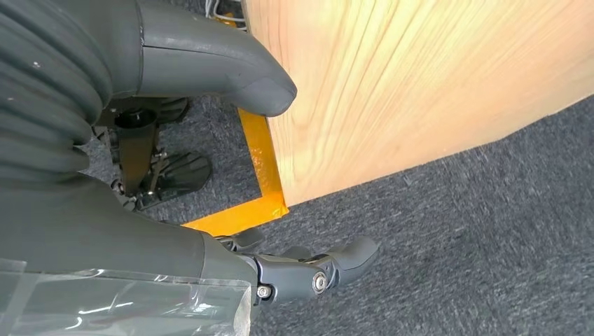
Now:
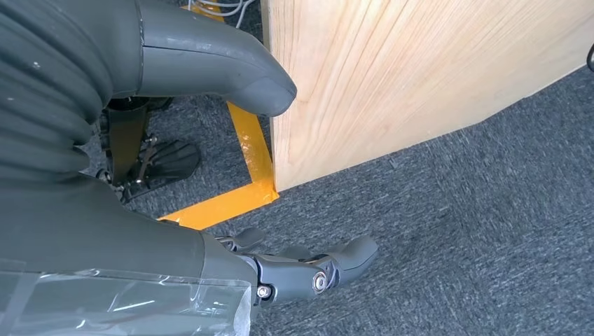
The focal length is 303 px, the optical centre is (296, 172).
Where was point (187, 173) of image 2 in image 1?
[198, 186]
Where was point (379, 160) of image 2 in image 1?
[392, 177]
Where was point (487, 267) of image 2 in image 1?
[507, 293]
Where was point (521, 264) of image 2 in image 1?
[544, 292]
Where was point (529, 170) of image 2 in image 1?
[554, 191]
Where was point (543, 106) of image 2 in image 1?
[570, 123]
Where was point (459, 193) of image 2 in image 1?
[476, 213]
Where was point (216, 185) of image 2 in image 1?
[226, 198]
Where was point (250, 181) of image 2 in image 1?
[260, 195]
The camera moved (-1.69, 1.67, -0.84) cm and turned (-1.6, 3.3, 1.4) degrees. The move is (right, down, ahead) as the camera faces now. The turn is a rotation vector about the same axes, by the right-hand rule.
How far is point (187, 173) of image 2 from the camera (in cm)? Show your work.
Same point in image 1: (198, 186)
Lens distortion: small
Without the rotation = (198, 186) rotated by (1.6, -3.3, -1.4) degrees = (179, 180)
Shift in x = 179 − 187 = -8 px, too small to triangulate
Depth ≈ 75.2 cm
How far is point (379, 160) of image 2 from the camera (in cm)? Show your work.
Same point in image 1: (392, 177)
Lens distortion: small
Without the rotation = (392, 177) rotated by (1.6, -3.3, -1.4) degrees = (373, 166)
Shift in x = 373 − 379 = -6 px, too small to triangulate
Depth ≈ 82.5 cm
